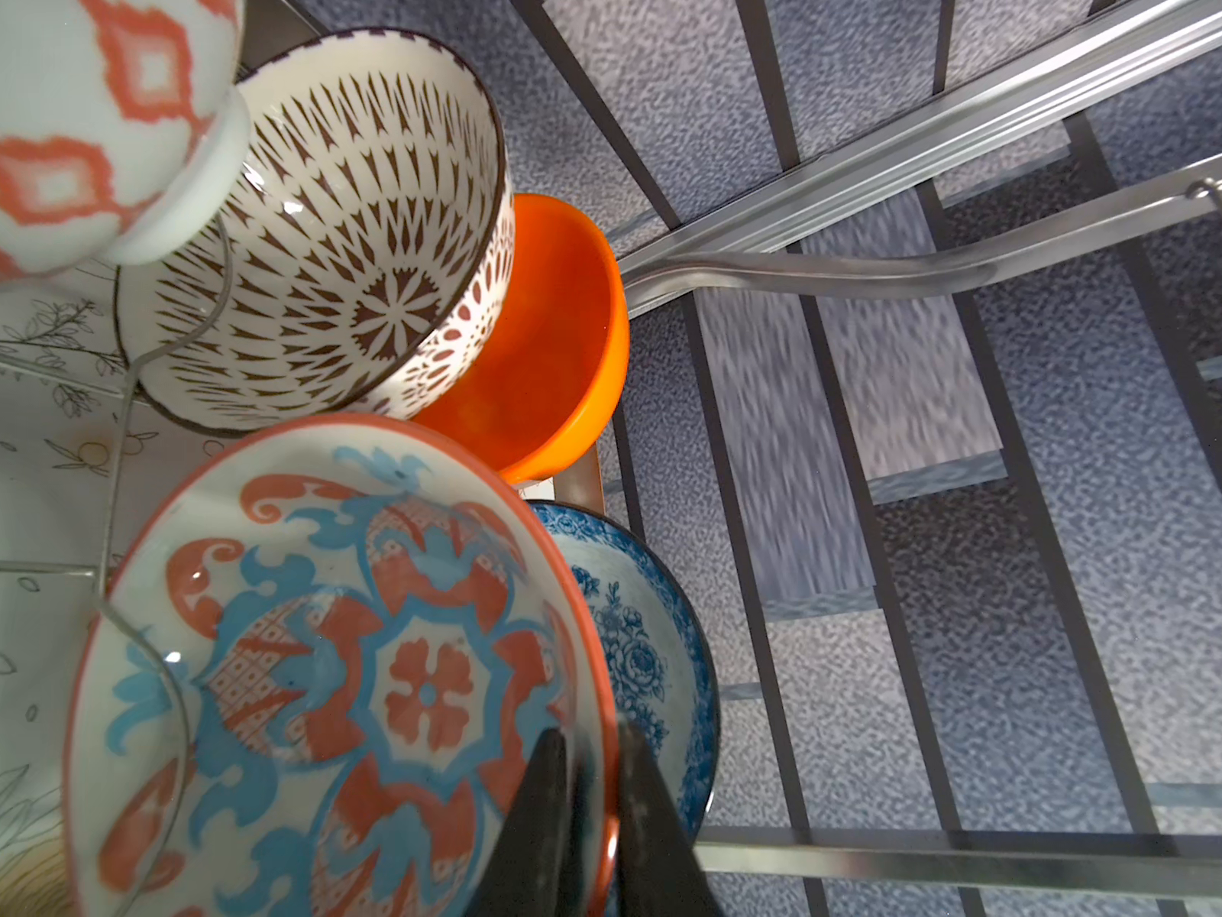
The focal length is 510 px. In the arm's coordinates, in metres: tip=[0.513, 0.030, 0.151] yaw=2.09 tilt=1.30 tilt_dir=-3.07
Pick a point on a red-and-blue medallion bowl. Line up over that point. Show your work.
Red-and-blue medallion bowl: at (335, 674)
Spot straight below the gripper: (353, 769)
Gap right in the image ≈ -0.011 m
Gap up in the image ≈ 0.019 m
Image right, in the arm's axes = (cos(yaw), sin(yaw)) = (cos(2.09), sin(2.09)) = (-0.496, 0.868)
Image up, in the arm's axes = (-sin(yaw), cos(yaw)) = (-0.868, -0.496)
Move = gap right × image right + gap up × image up = -0.011 × (-0.496, 0.868) + 0.019 × (-0.868, -0.496) = (-0.011, -0.019) m
New position = tip + move = (0.513, 0.030) + (-0.011, -0.019) = (0.502, 0.011) m
Distance to move = √((-0.011)² + (-0.019)²) = 0.022 m
Lined up already (within 0.02 m)? 0.022 ≥ 0.02, so no
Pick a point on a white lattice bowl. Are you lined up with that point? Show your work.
White lattice bowl: at (3, 135)
Spot straight below the gripper: (353, 769)
Gap right in the image ≈ -0.104 m
Gap up in the image ≈ 0.056 m
Image right, in the arm's axes = (cos(yaw), sin(yaw)) = (cos(2.09), sin(2.09)) = (-0.496, 0.868)
Image up, in the arm's axes = (-sin(yaw), cos(yaw)) = (-0.868, -0.496)
Move = gap right × image right + gap up × image up = -0.104 × (-0.496, 0.868) + 0.056 × (-0.868, -0.496) = (0.003, -0.118) m
New position = tip + move = (0.513, 0.030) + (0.003, -0.118) = (0.516, -0.088) m
Distance to move = √(0.003² + (-0.118)²) = 0.118 m
Lined up (within 0.02 m)? 0.118 ≥ 0.02, so no
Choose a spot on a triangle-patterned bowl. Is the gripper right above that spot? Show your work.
Triangle-patterned bowl: at (354, 238)
Spot straight below the gripper: (353, 769)
Gap right in the image ≈ -0.044 m
Gap up in the image ≈ 0.146 m
Image right, in the arm's axes = (cos(yaw), sin(yaw)) = (cos(2.09), sin(2.09)) = (-0.496, 0.868)
Image up, in the arm's axes = (-sin(yaw), cos(yaw)) = (-0.868, -0.496)
Move = gap right × image right + gap up × image up = -0.044 × (-0.496, 0.868) + 0.146 × (-0.868, -0.496) = (-0.105, -0.111) m
New position = tip + move = (0.513, 0.030) + (-0.105, -0.111) = (0.408, -0.081) m
Distance to move = √((-0.105)² + (-0.111)²) = 0.153 m
Lined up (within 0.02 m)? 0.153 ≥ 0.02, so no
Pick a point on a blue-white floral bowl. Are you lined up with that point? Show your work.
Blue-white floral bowl: at (644, 651)
Spot straight below the gripper: (353, 769)
Gap right in the image ≈ 0.078 m
Gap up in the image ≈ 0.038 m
Image right, in the arm's axes = (cos(yaw), sin(yaw)) = (cos(2.09), sin(2.09)) = (-0.496, 0.868)
Image up, in the arm's axes = (-sin(yaw), cos(yaw)) = (-0.868, -0.496)
Move = gap right × image right + gap up × image up = 0.078 × (-0.496, 0.868) + 0.038 × (-0.868, -0.496) = (-0.072, 0.049) m
New position = tip + move = (0.513, 0.030) + (-0.072, 0.049) = (0.441, 0.079) m
Distance to move = √((-0.072)² + 0.049²) = 0.087 m
Lined up (within 0.02 m)? 0.087 ≥ 0.02, so no
